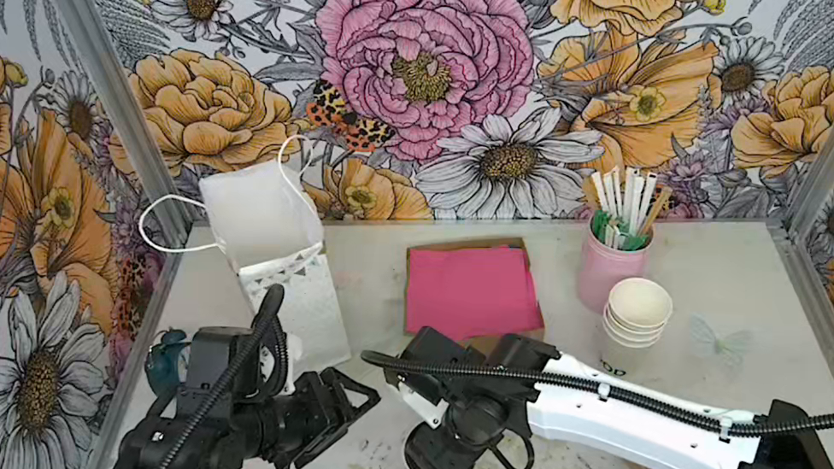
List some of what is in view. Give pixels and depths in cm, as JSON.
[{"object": "stack of white paper cups", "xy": [636, 312], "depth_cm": 95.0}, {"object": "pink straw holder cup", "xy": [610, 255], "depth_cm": 99.5}]
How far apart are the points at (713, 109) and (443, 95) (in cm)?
45.2
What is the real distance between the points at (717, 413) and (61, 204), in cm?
88.8
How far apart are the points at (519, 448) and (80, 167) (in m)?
0.77
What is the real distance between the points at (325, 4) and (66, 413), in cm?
69.4
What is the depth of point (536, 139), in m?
1.14
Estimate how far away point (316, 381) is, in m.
0.67
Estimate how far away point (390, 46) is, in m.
1.00
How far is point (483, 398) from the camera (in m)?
0.57
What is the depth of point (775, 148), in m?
1.15
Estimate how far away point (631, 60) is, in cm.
101.9
